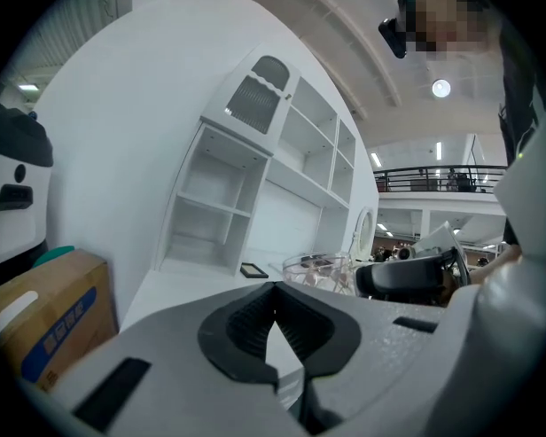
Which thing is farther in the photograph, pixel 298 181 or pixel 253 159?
pixel 298 181

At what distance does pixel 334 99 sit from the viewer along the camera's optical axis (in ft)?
3.851

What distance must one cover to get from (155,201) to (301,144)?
0.893m

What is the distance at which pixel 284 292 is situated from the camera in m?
0.095

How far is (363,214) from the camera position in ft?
5.137

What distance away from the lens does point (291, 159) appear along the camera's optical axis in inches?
34.34

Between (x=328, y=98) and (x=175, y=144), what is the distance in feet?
5.106

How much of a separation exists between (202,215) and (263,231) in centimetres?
36.0

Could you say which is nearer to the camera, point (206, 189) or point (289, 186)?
point (206, 189)

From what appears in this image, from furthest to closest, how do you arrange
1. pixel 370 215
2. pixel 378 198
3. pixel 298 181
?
1. pixel 378 198
2. pixel 370 215
3. pixel 298 181

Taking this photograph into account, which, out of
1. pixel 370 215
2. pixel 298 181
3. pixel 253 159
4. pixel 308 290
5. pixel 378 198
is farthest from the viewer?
pixel 378 198

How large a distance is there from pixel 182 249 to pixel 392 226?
7.038m

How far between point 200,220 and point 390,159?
5.695 m

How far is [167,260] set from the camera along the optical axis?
0.408m

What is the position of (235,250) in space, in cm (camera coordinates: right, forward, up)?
(-15.1, 52.0, -12.9)

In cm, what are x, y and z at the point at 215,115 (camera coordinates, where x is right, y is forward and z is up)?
(-19.1, 36.3, 34.5)

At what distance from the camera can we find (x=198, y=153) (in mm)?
504

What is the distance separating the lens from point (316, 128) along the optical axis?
2.142 feet

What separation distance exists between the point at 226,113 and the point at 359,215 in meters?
1.772

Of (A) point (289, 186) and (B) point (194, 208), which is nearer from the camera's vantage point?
(B) point (194, 208)

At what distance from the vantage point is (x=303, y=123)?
2.107 feet

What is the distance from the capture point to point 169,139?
449 millimetres

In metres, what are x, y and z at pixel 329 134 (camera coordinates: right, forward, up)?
(0.393, 0.804, 0.586)
